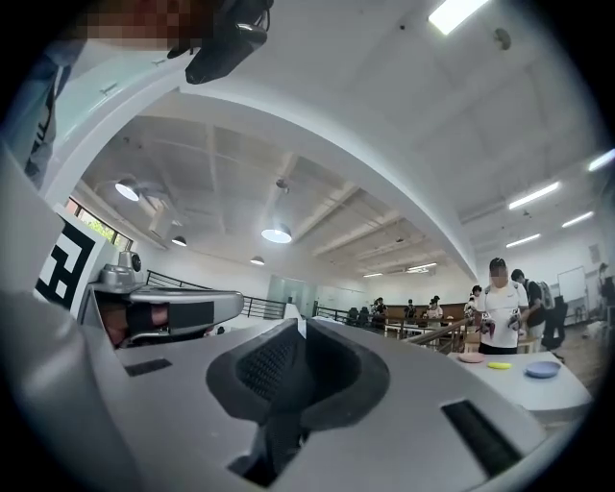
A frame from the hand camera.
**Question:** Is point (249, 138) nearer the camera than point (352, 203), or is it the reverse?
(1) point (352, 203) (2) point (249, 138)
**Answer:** 2

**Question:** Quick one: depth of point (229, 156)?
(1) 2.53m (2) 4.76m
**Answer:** 1

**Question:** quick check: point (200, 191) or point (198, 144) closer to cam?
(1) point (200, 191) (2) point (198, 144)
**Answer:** 2

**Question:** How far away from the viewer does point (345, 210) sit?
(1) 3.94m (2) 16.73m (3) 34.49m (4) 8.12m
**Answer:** 1

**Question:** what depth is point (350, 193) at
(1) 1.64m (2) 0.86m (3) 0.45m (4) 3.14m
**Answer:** 4

